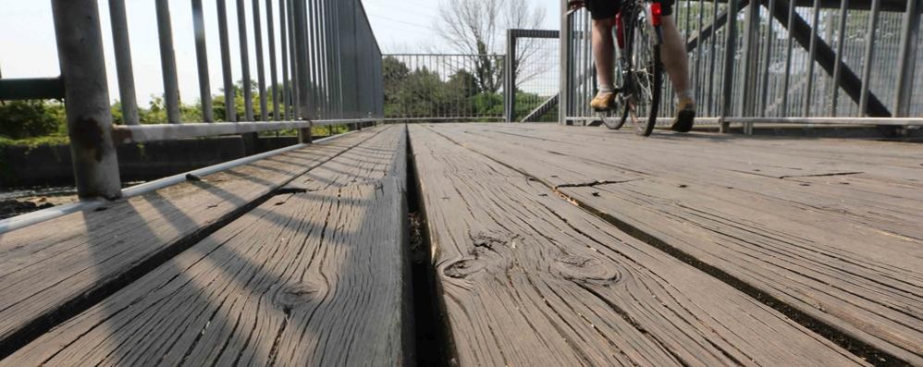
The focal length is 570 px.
Input: the camera and the surface at (621, 87) more than 5 feet apart? Yes or no?
Output: yes
Input: Guess how far the bicycle rear wheel near (645, 74) is from the lens. (Unit: feet) Round it. Don't use digits.
Output: ten feet
Input: Is the surface at (662, 43) farther from the camera than the surface at (106, 179), or is it the other way around?
Output: the surface at (662, 43)
Input: How far is the surface at (93, 173) from where the picture was taken in feet? Round it. Don't use digits.
Output: four feet
